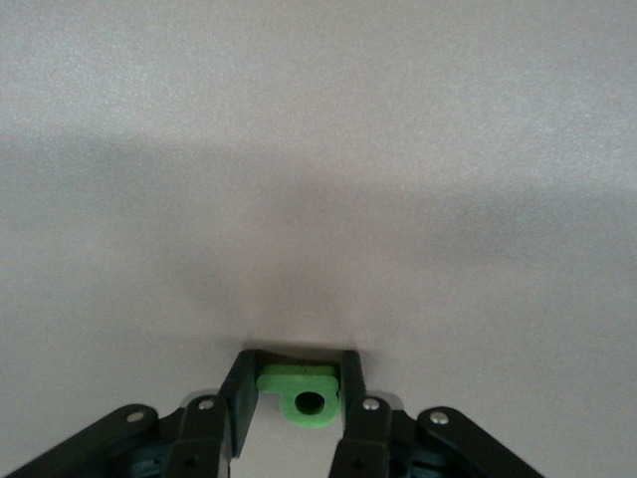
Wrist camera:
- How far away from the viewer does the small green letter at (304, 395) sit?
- Around 155 mm.
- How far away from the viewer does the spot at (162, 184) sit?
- Around 142 mm.
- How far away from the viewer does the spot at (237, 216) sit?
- Around 144 mm.
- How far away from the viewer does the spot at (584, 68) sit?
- Around 130 mm.
